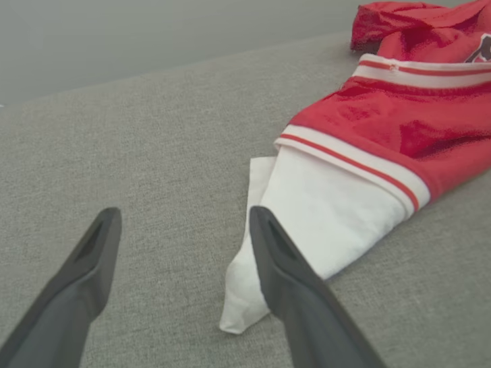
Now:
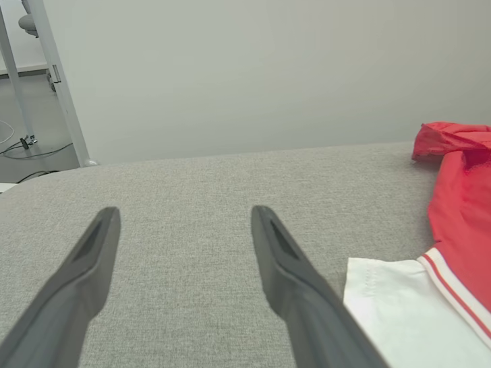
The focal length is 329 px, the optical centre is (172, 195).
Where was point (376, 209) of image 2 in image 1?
hidden
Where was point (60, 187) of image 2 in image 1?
out of view
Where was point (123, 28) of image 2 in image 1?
out of view
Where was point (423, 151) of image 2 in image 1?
[362, 38]
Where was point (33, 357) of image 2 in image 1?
on the gripper
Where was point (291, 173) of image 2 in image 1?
[226, 81]
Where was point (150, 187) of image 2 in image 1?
[66, 122]
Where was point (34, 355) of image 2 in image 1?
on the gripper
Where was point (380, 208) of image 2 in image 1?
hidden
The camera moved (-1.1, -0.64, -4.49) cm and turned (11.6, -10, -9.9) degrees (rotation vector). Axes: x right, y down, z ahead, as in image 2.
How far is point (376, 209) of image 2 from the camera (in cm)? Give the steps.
Same point in image 1: hidden, so can't triangulate
Depth ~ 28.8 cm
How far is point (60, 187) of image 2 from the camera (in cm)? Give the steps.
Same point in image 1: out of view, so can't triangulate
Depth ~ 42.3 cm
